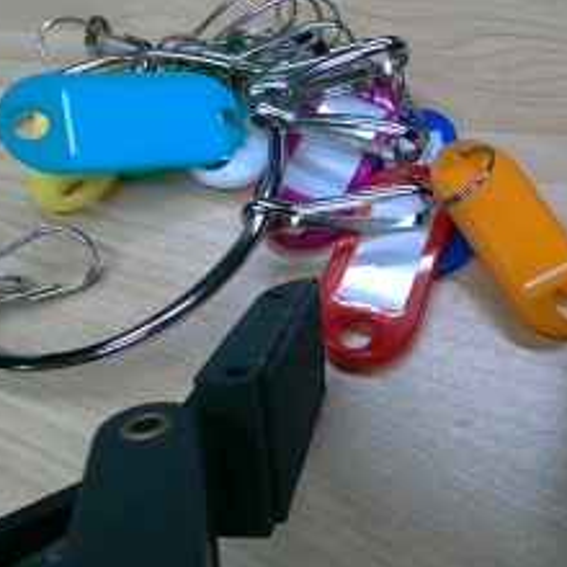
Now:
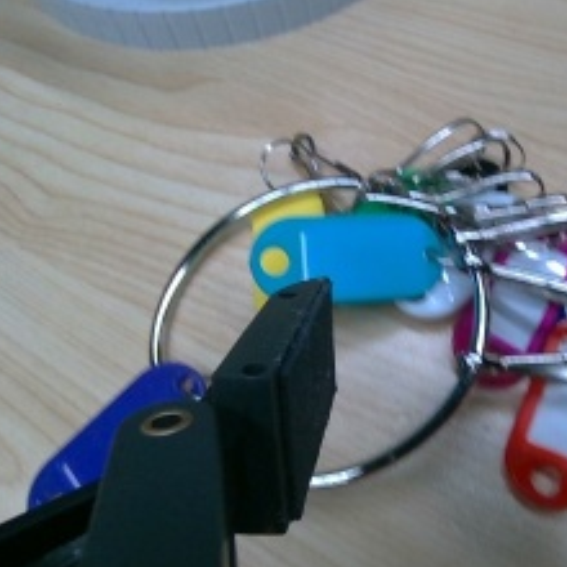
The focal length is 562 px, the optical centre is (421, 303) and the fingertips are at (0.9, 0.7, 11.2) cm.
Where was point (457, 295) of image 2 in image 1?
[259, 159]
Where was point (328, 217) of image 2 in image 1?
[95, 74]
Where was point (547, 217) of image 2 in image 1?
[349, 60]
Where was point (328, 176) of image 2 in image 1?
[120, 53]
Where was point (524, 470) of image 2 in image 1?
[333, 329]
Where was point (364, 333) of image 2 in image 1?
[162, 212]
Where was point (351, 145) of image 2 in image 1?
[159, 31]
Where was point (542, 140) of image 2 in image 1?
[371, 13]
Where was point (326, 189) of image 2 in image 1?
[110, 61]
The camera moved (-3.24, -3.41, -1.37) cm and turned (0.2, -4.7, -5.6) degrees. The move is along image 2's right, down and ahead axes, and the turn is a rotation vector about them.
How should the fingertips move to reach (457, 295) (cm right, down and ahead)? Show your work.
In image 1: (259, 159)
Lens distortion: small
Without the rotation = (259, 159) rotated by (-0.2, 4.7, 5.6) degrees = (322, 151)
Disparity in y = 151 − 295 = -144 px
Pixels from centre = 151 − 303 = -152 px
Depth = (focal length × move down − pixels from centre × move ahead) / disparity = (562 × (-3.41) − (-152) × (-1.37)) / (-144) = (-1916.42 − 208.24) / (-144) = -2124.66 / (-144) = 14.8 cm
Right of the camera = (x − centre x) × depth / focal length = (457 − 421) × 14.8 / 562 = 0.9 cm
Down from the camera = (y − centre y) × depth / focal length = (295 − 303) × 14.8 / 562 = -0.2 cm
From the fingertips = (right, down, depth) − fingertips = (0.9, -0.2, 14.8) − (0.9, 0.7, 11.2) = (0.0, -0.9, 3.6) cm
Would closing now pinch that exact spot? no
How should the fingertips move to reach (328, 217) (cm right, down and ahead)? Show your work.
In image 1: (95, 74)
Lens distortion: small
Without the rotation = (95, 74) rotated by (-0.2, 4.7, 5.6) degrees = (177, 58)
Disparity in y = 58 − 217 = -159 px
Pixels from centre = 58 − 303 = -245 px
Depth = (focal length × move down − pixels from centre × move ahead) / disparity = (562 × (-3.41) − (-245) × (-1.37)) / (-159) = (-1916.42 − 335.65) / (-159) = -2252.07 / (-159) = 14.2 cm
Right of the camera = (x − centre x) × depth / focal length = (328 − 421) × 14.2 / 562 = -2.3 cm
Down from the camera = (y − centre y) × depth / focal length = (217 − 303) × 14.2 / 562 = -2.2 cm
From the fingertips = (right, down, depth) − fingertips = (-2.3, -2.2, 14.2) − (0.9, 0.7, 11.2) = (-3.2, -2.9, 3.0) cm
Would closing now pinch that exact spot? no
